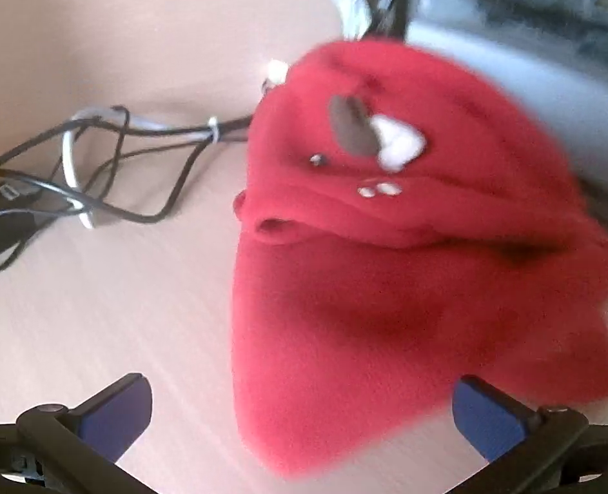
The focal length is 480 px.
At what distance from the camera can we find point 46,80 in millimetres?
357

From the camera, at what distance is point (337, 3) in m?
0.494

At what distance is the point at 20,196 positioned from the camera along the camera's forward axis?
13.50 inches

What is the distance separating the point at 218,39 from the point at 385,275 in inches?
12.85

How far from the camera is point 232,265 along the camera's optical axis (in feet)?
1.027

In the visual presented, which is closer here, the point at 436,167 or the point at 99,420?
the point at 99,420

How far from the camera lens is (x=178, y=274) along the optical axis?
0.999 ft

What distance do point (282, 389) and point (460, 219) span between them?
121 millimetres

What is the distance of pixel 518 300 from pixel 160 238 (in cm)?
23.5

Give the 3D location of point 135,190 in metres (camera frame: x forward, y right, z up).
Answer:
(0.384, -0.137, 0.047)

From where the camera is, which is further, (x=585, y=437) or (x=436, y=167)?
(x=436, y=167)

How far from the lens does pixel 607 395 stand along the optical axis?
0.706 feet

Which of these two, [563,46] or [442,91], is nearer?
[442,91]

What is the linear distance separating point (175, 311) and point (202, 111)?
0.258 metres

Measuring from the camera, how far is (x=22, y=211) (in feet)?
1.042

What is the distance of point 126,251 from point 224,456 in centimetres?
17.3

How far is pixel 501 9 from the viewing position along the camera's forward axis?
0.401 metres

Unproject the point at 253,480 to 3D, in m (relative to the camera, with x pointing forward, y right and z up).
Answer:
(0.192, -0.021, -0.099)

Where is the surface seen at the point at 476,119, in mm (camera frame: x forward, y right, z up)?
(277, 103, 77)

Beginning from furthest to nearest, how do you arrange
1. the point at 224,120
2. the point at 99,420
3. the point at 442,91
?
the point at 224,120, the point at 442,91, the point at 99,420

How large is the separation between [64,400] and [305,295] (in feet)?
0.440

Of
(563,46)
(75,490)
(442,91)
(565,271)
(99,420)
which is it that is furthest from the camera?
(563,46)

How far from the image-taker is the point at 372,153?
0.810ft
